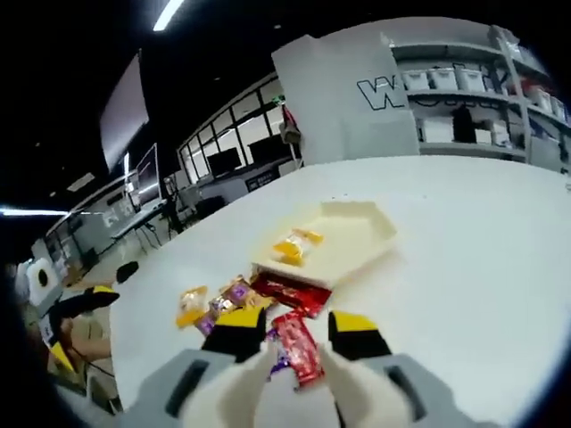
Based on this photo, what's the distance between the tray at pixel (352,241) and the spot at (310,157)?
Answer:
Roughly 8.4 ft
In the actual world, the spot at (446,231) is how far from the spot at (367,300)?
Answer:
Roughly 0.6 ft
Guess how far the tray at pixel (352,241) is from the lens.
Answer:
Roughly 0.9 ft
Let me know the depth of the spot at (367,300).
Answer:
Roughly 0.6 ft
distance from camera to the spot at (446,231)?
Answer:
Roughly 0.7 ft
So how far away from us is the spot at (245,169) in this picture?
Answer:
Roughly 8.3 ft
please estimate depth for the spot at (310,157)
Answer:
Roughly 8.6 ft
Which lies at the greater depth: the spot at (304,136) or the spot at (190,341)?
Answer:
The spot at (304,136)
